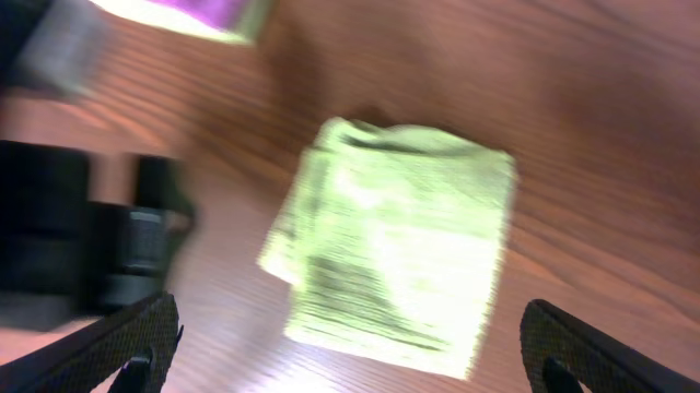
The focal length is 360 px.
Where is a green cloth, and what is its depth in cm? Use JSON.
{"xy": [387, 233], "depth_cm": 25.6}
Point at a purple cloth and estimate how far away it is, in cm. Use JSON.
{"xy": [224, 15], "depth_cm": 29.4}
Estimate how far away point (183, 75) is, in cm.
32.2
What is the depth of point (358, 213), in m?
0.26
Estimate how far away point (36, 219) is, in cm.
12.4
